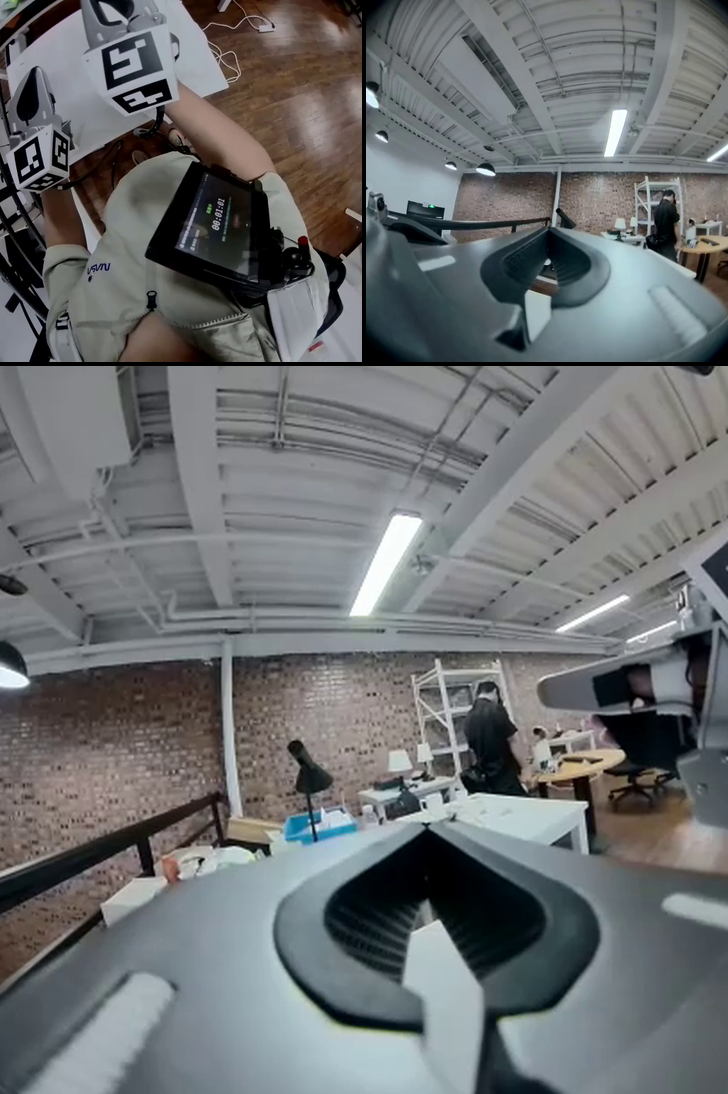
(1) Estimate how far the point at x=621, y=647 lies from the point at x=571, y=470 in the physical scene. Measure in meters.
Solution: 4.98
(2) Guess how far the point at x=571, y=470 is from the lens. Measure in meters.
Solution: 1.14
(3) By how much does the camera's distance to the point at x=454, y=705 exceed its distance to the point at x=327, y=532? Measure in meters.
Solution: 1.42
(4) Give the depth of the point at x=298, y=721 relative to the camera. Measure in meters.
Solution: 2.95
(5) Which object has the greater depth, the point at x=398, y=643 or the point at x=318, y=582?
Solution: point at x=398, y=643
